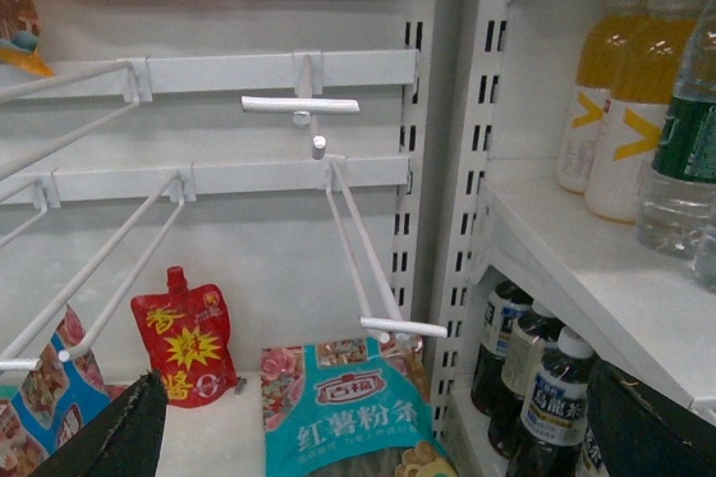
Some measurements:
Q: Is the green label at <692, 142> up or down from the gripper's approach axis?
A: Down.
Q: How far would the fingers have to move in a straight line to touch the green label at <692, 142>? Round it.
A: 0.37 meters.
